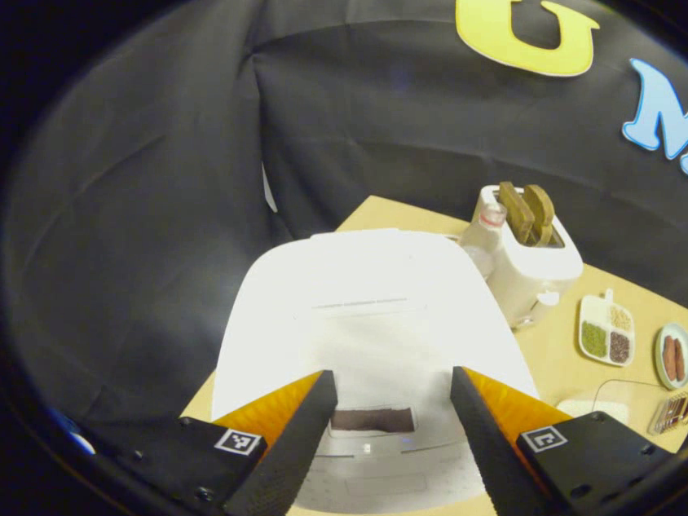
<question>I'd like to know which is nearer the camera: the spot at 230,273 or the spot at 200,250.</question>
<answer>The spot at 200,250</answer>
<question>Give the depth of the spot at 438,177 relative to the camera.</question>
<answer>60.5 cm</answer>
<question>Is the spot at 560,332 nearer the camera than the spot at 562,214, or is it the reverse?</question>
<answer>The spot at 560,332</answer>
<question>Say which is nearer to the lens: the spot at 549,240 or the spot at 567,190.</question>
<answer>The spot at 549,240</answer>
